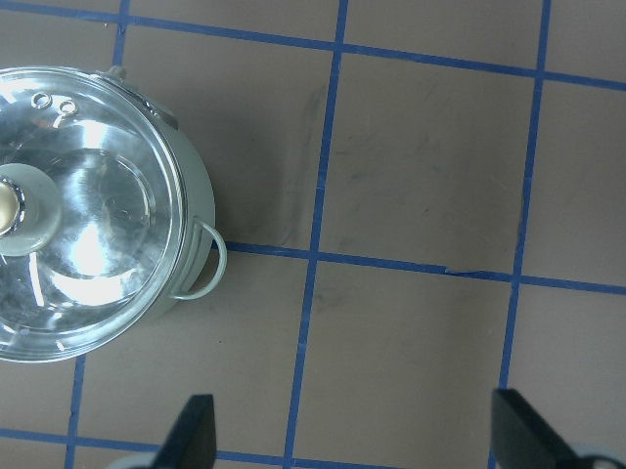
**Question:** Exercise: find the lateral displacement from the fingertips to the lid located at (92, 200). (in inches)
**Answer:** left 9.2

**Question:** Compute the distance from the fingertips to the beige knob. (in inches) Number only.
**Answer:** 10.9

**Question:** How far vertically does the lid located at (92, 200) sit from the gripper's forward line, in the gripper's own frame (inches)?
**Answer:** up 2.6

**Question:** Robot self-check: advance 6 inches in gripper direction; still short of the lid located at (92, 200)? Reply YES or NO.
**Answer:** YES.

